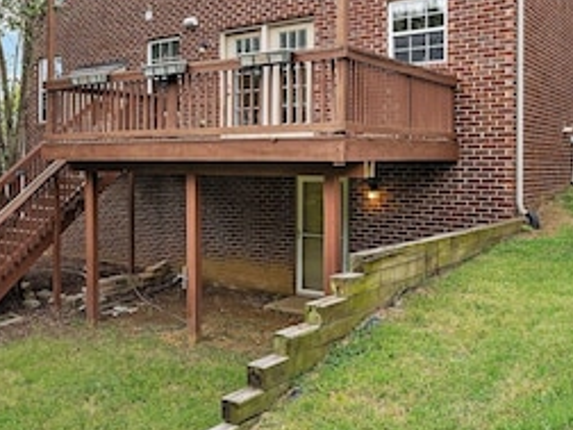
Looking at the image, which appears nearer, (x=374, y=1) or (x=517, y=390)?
(x=517, y=390)

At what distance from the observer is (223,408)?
4.97 m

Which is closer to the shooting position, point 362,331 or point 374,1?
point 362,331

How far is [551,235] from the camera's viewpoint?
9.18m

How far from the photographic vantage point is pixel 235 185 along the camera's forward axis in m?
11.8

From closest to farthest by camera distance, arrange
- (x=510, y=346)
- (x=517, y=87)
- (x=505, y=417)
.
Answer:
1. (x=505, y=417)
2. (x=510, y=346)
3. (x=517, y=87)

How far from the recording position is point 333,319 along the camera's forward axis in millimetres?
6024

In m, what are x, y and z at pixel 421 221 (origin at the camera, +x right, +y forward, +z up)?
(1.85, 9.97, -0.06)

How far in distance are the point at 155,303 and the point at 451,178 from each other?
16.2 ft

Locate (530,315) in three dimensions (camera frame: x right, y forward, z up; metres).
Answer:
(2.13, 6.54, -0.87)

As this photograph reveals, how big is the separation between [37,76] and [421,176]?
8.51m

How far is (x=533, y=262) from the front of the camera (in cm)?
813

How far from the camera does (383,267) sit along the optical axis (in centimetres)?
679

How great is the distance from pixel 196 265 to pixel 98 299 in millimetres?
2832

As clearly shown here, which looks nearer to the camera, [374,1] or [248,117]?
[248,117]

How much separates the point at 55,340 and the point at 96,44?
24.1ft

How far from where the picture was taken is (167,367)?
7.28 metres

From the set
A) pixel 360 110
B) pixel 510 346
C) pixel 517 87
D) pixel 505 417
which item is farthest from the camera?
pixel 517 87

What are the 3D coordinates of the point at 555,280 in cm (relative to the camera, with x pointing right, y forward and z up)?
(269, 750, -64)

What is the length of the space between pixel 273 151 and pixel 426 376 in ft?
9.24

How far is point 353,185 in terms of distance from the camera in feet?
34.7

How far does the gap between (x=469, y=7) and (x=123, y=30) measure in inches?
268

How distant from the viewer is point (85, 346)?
8051 mm
